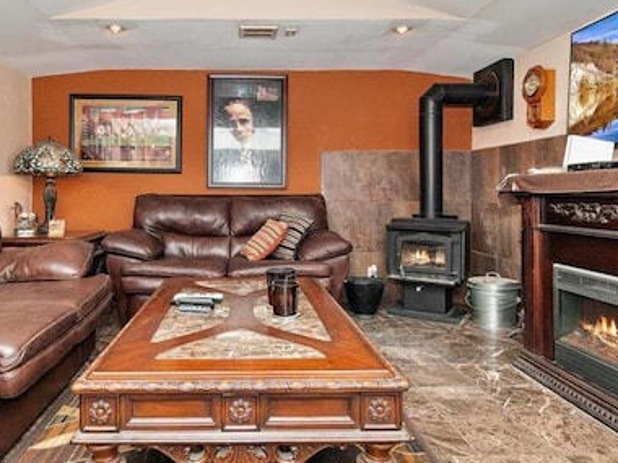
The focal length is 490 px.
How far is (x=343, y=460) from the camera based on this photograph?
2.01 meters

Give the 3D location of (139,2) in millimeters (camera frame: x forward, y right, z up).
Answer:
(3140, -1161, 1570)

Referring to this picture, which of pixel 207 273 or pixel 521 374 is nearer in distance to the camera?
pixel 521 374

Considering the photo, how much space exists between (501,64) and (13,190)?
426 cm

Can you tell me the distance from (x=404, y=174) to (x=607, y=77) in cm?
194

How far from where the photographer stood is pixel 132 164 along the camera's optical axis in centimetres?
445

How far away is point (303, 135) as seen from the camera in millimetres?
4687

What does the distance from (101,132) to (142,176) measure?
562 mm

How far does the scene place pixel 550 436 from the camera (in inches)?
91.9

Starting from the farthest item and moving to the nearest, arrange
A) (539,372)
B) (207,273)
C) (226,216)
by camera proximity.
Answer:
(226,216) → (207,273) → (539,372)

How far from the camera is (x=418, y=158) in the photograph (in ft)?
15.4

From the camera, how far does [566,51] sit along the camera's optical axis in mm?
3557

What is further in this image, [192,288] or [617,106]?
[617,106]

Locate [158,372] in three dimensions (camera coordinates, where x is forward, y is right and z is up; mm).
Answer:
(1389, -433, -400)

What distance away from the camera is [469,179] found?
4.93m

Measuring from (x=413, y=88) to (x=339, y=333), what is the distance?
356cm

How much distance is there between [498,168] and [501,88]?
0.66 metres

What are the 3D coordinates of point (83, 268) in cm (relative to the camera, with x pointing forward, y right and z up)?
(287, -138, -23)

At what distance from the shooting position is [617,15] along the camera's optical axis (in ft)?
9.93

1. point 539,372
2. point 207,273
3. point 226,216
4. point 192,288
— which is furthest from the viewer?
point 226,216

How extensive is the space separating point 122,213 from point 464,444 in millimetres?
3478

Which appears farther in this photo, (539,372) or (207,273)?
(207,273)

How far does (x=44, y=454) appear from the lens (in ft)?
6.28
